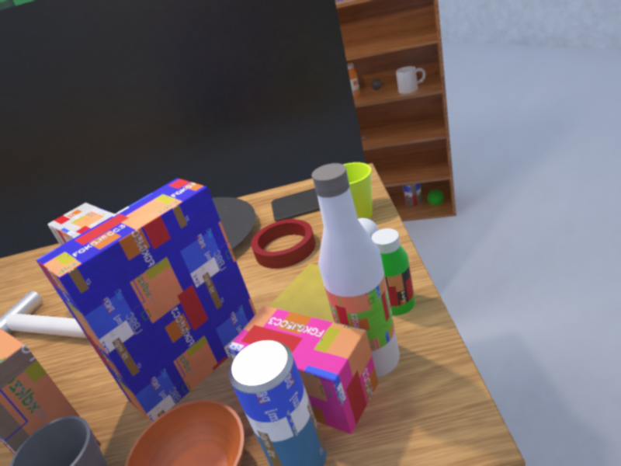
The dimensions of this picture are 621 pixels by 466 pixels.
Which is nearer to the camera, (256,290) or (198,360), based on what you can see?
(198,360)

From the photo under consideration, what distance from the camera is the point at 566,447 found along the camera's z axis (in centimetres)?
113.1

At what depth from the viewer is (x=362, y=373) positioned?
475 millimetres

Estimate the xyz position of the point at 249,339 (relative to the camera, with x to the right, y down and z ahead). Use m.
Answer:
(-0.061, 0.107, 0.496)

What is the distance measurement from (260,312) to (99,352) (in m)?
0.173

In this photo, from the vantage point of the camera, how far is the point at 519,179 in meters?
2.119

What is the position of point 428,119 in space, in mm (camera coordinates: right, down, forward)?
(477, -459, 1983)

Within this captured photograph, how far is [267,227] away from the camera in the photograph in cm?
78.4

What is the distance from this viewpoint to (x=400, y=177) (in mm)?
1997

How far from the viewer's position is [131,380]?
1.648 ft

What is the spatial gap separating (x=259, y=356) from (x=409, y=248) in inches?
13.96

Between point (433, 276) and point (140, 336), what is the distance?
137.0 centimetres

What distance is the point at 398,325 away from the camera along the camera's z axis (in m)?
0.573

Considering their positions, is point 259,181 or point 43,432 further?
point 259,181

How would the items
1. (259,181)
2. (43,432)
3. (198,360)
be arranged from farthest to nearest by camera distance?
1. (259,181)
2. (198,360)
3. (43,432)

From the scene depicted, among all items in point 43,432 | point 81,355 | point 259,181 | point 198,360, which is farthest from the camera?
point 259,181

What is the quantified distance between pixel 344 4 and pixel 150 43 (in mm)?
860

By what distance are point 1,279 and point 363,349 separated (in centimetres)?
74.7

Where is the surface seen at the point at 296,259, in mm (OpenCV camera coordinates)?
(-20, 39, 720)

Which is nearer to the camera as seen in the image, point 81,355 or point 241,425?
point 241,425

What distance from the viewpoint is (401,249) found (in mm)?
556

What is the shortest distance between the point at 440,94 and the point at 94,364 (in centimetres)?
166.4

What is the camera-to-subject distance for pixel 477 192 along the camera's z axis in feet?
6.936
